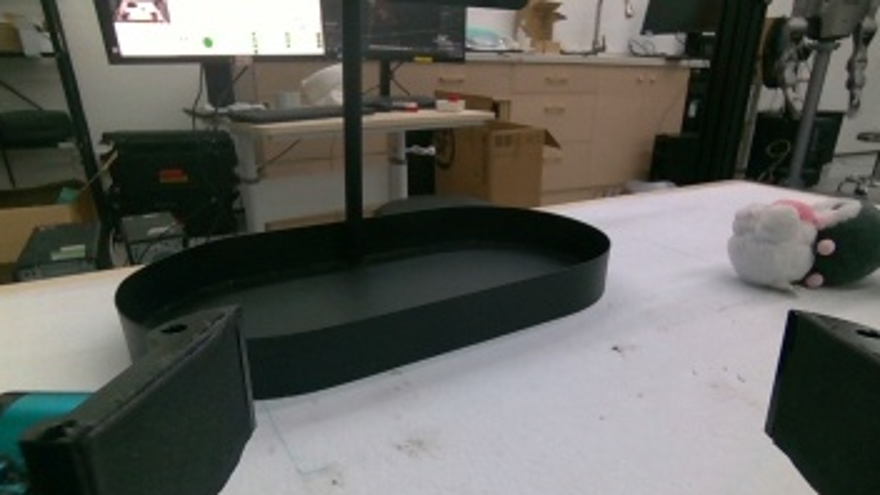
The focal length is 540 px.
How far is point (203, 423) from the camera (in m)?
0.078
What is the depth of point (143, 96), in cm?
259.9
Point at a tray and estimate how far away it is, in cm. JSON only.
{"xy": [363, 298], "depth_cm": 33.9}
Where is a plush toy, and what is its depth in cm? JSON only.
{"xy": [818, 243], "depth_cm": 35.0}
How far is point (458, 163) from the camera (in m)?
2.591
